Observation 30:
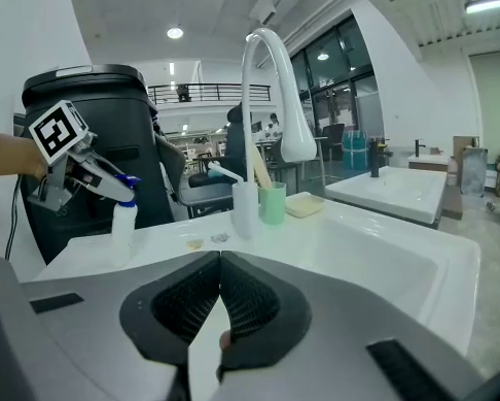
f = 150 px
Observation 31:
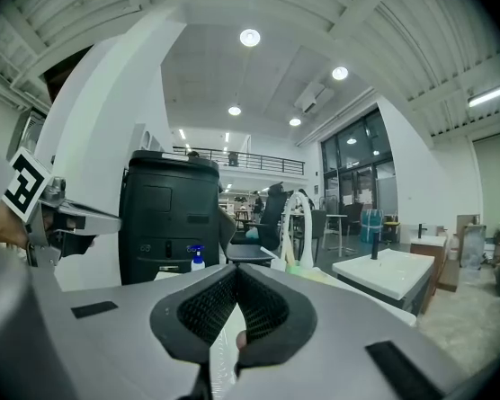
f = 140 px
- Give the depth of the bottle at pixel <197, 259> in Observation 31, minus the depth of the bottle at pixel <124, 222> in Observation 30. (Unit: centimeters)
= 17.8
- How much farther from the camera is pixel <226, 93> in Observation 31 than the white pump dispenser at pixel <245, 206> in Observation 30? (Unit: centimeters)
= 411.8
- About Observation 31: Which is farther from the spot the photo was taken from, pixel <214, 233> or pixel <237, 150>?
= pixel <237, 150>
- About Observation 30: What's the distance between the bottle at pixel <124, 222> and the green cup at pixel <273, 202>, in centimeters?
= 30.6
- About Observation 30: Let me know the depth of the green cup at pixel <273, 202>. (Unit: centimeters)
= 36.5
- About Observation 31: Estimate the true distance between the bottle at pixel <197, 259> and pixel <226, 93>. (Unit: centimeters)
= 602.1
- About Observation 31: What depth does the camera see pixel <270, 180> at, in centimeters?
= 644.6
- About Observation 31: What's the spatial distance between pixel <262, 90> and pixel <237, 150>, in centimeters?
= 303.1
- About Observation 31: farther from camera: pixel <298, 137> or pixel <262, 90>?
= pixel <298, 137>
